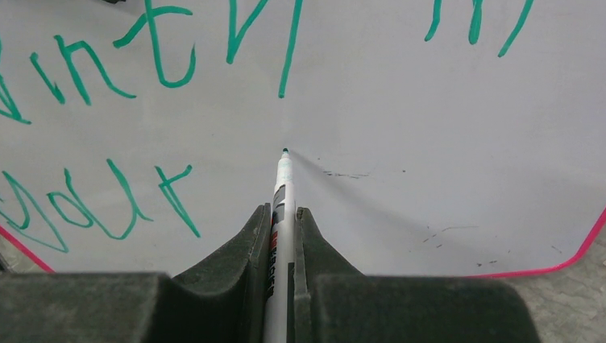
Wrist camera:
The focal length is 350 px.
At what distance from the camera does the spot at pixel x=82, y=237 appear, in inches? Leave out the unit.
10

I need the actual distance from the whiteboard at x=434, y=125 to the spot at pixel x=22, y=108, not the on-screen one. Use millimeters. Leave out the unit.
224

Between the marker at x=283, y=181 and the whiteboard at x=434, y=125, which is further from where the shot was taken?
whiteboard

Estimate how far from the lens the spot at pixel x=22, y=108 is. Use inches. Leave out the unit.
7

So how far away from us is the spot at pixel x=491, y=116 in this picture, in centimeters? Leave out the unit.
19

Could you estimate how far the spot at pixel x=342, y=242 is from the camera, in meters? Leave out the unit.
0.26

